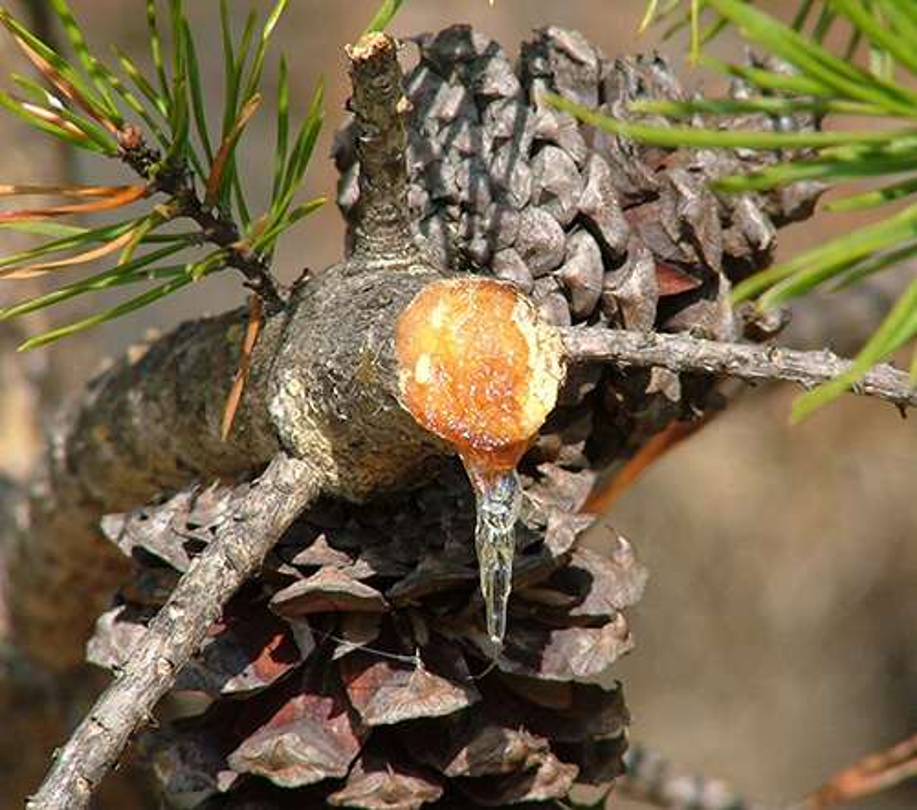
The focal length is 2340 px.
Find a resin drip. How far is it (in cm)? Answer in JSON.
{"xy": [481, 402], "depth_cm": 21.6}
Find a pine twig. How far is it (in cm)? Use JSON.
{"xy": [380, 153], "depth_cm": 23.6}
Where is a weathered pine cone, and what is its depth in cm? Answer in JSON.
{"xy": [582, 217], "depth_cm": 25.4}
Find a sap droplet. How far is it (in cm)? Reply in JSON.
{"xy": [496, 541], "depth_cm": 22.3}
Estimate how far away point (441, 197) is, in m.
0.255
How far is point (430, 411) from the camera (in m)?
0.218
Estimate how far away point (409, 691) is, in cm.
24.3
